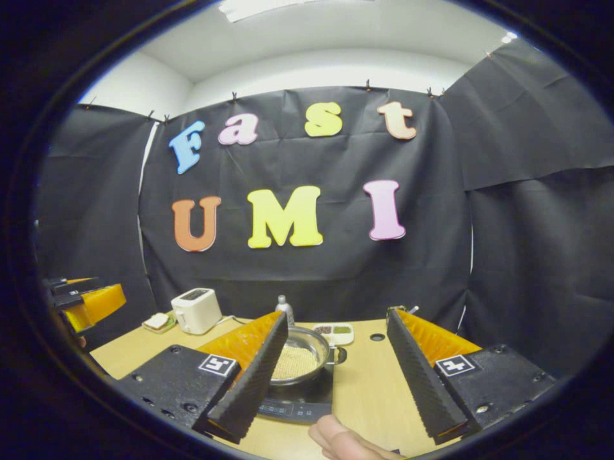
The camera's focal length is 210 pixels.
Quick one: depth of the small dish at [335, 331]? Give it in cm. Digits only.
65.5
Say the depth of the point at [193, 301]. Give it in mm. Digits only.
676
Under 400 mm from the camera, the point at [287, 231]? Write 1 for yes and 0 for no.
0
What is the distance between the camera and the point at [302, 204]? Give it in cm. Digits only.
94.3
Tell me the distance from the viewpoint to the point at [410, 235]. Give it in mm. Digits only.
841
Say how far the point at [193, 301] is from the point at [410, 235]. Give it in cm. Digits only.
98.1
